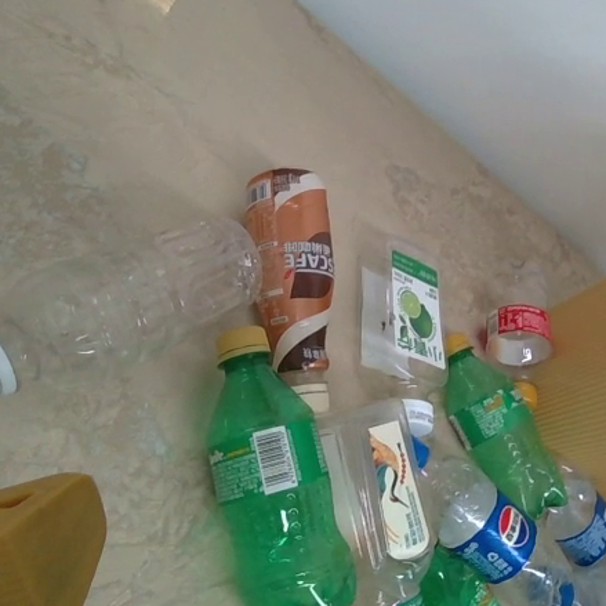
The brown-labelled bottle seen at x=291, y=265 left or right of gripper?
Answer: left
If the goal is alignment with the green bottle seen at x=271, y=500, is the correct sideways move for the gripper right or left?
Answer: left
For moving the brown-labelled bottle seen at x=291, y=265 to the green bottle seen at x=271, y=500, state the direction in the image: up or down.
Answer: down
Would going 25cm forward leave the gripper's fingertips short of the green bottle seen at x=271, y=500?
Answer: no
